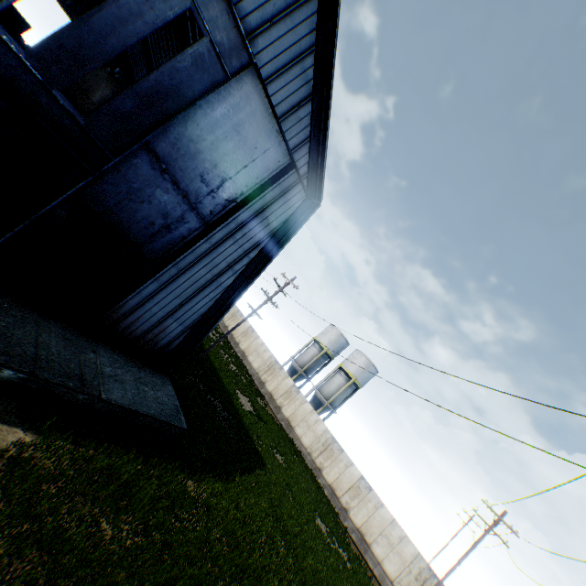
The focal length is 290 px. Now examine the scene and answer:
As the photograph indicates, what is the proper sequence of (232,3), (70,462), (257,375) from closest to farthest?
(70,462) → (232,3) → (257,375)

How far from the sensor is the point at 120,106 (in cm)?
829

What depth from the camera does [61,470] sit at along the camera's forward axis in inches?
271

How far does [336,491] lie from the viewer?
25656mm

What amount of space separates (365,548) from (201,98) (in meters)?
30.6

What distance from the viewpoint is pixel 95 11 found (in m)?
7.12

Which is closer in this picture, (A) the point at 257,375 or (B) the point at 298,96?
(B) the point at 298,96

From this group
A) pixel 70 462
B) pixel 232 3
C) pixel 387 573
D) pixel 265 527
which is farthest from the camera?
pixel 387 573

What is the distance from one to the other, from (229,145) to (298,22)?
14.7ft

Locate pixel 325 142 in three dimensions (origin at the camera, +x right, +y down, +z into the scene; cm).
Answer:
(136, -631, 1227)

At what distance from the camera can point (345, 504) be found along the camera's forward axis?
979 inches

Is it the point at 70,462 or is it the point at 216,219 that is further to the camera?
the point at 216,219

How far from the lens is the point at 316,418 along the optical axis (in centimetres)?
2984

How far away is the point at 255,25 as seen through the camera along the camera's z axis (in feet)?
30.0

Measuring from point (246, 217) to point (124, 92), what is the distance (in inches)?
222

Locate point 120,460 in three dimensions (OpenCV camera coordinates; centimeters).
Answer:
(-509, 493, 864)

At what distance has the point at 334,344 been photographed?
135 ft

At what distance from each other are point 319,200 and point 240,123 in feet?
16.1

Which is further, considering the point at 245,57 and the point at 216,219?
the point at 216,219

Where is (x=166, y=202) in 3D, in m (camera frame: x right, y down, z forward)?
(-4.52, -3.21, 10.44)

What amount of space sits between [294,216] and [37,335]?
10.4m

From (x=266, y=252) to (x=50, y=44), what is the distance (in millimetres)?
9310

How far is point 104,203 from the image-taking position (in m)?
9.45
